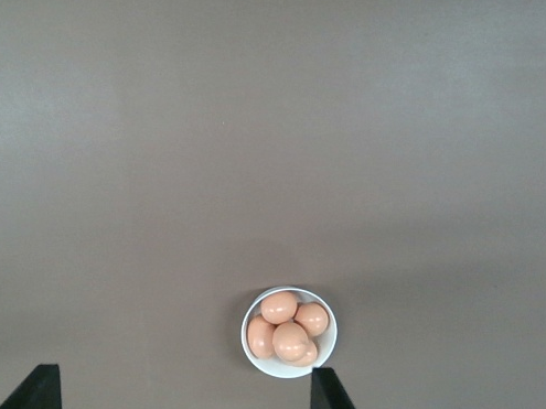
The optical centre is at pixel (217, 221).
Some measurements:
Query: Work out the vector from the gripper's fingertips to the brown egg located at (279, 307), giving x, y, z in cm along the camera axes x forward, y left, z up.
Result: (35.5, -8.6, -4.5)
